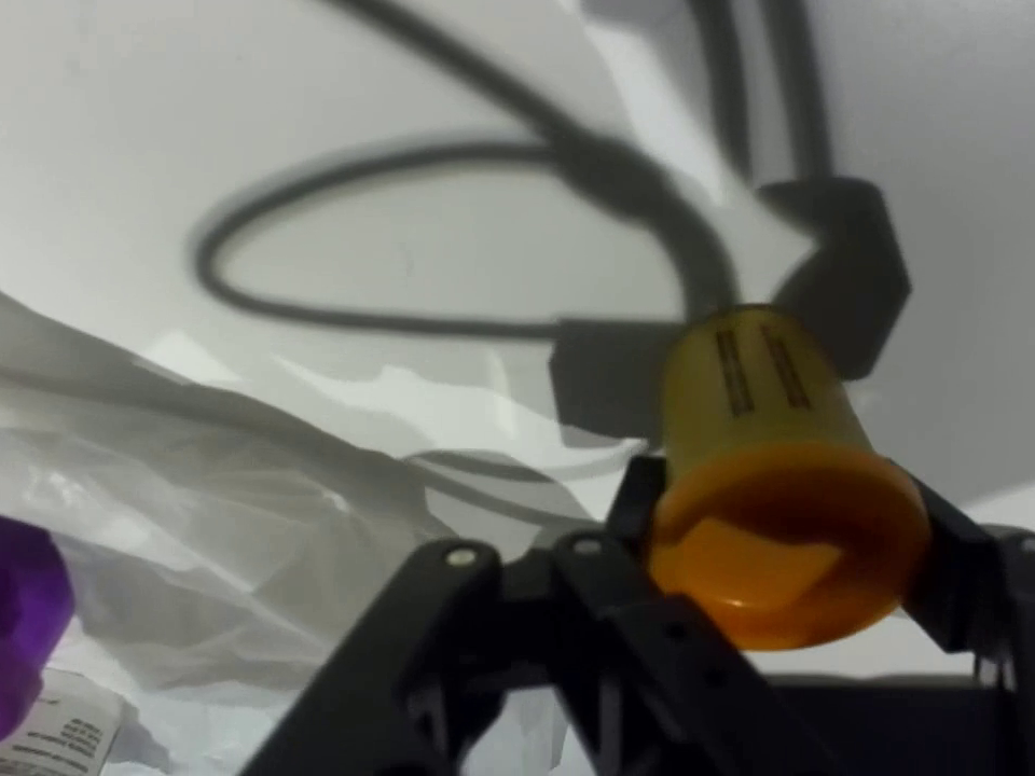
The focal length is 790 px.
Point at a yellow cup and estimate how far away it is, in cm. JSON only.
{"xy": [755, 389], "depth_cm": 14.9}
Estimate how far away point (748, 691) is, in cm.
8.5
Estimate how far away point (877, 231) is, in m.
0.165
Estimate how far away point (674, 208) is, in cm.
16.1
